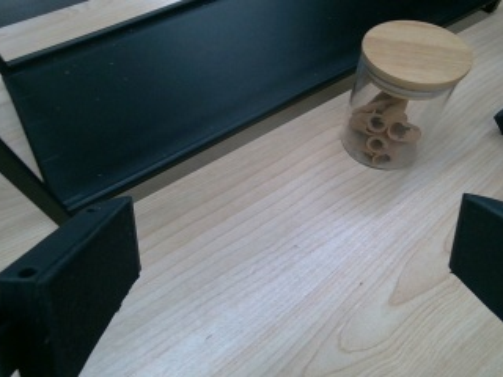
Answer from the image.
How wide is the wooden-lidded jar near [415, 58] from the gripper's point of view, in centimetres? Number only.
5.8
Depth to the wooden-lidded jar near [415, 58], please. Report lengths in centimetres. Number only.
19.6
